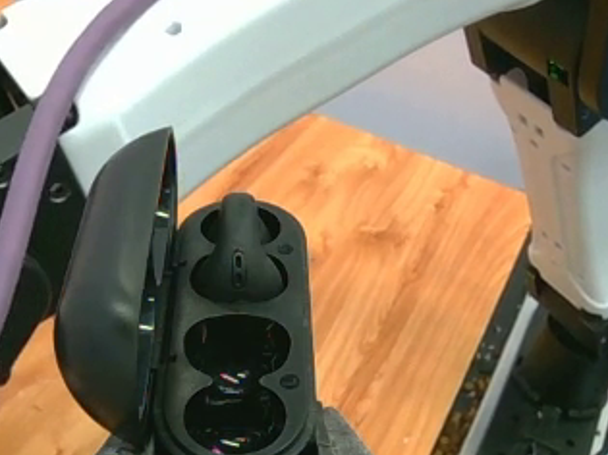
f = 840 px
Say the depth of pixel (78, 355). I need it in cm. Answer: Estimated at 10.8 centimetres.
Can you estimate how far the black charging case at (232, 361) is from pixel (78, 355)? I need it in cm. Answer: Close to 3.1 centimetres.
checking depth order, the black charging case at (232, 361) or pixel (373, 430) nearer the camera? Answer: It looks like the black charging case at (232, 361) is nearer.
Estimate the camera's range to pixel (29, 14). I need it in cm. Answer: About 23.9 centimetres.
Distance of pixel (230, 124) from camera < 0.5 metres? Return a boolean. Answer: True
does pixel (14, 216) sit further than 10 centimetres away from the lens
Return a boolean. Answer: True
